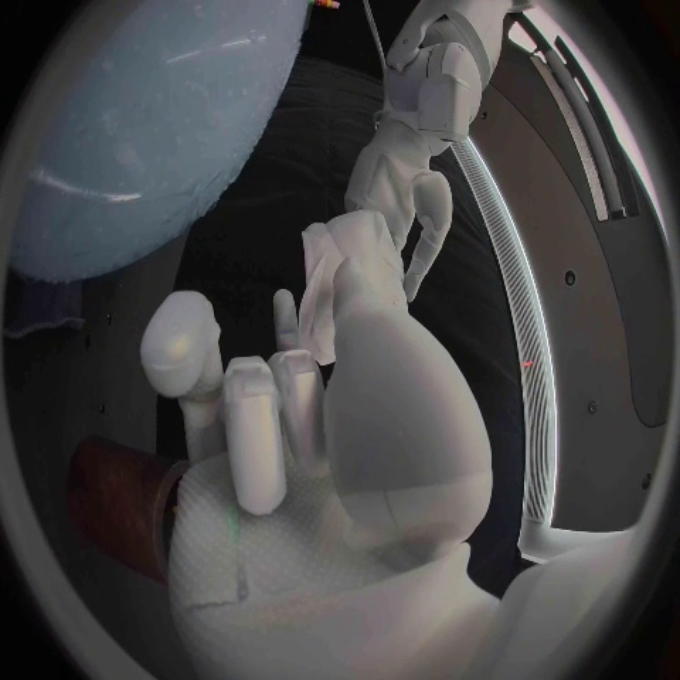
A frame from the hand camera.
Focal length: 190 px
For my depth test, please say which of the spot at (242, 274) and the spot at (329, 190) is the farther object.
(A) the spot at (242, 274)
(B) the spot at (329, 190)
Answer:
(B) the spot at (329, 190)
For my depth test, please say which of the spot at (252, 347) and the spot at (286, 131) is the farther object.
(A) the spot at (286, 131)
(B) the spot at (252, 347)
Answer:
(A) the spot at (286, 131)
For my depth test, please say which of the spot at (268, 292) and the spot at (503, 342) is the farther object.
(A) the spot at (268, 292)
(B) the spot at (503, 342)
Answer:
(B) the spot at (503, 342)
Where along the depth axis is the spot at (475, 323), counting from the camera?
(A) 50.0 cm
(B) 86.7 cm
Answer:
(B) 86.7 cm
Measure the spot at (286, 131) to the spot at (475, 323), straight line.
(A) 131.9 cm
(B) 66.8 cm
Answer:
(A) 131.9 cm
